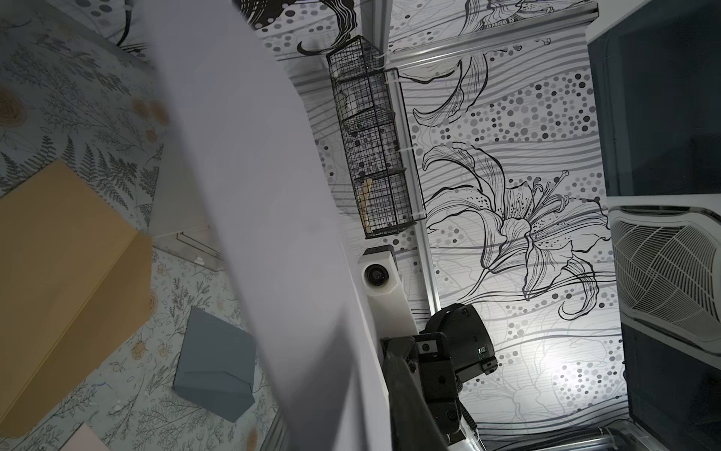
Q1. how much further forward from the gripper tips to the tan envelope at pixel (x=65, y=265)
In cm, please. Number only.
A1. 16.2

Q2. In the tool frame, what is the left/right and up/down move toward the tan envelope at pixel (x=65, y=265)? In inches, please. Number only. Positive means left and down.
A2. (12.6, 2.7)

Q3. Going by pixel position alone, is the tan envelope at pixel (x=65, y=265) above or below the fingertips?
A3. above

